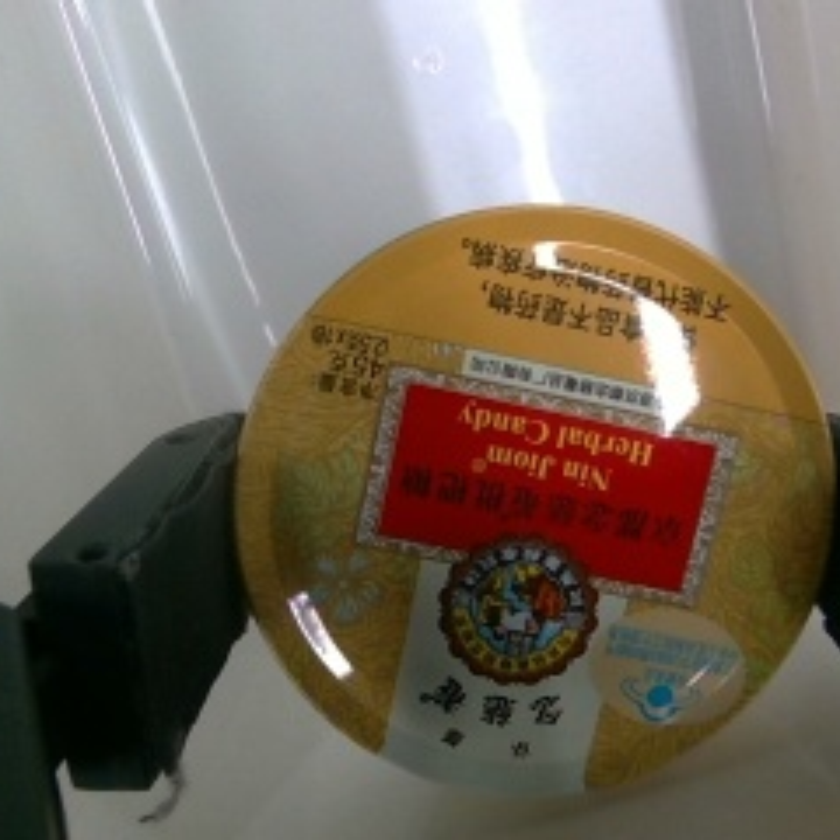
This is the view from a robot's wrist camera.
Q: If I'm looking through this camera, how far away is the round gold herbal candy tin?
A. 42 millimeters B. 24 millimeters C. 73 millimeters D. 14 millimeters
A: C.
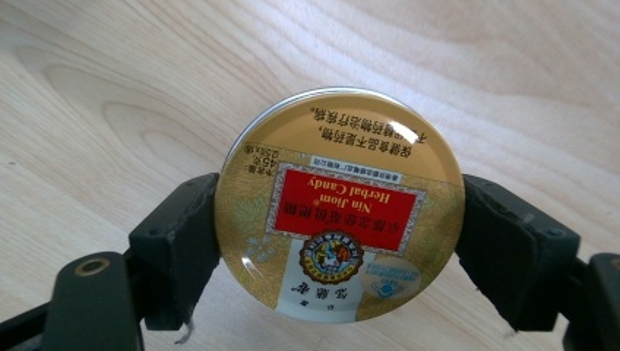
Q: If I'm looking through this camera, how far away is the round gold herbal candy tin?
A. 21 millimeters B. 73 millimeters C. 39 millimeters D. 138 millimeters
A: B.
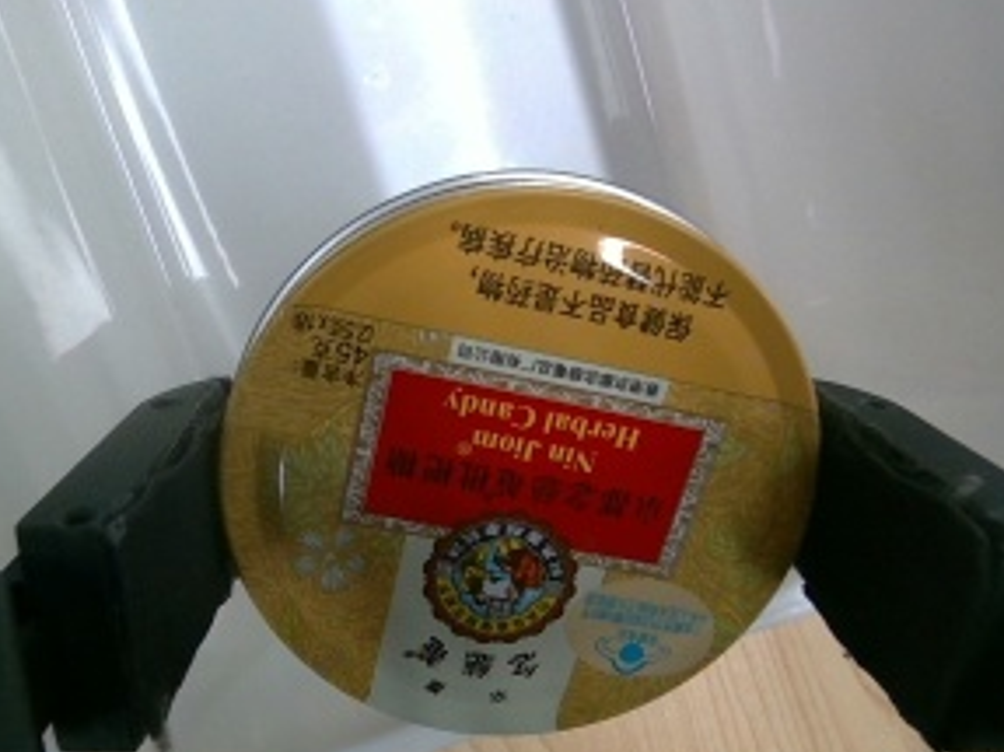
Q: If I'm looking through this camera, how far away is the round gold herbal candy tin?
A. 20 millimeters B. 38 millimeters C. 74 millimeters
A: C.
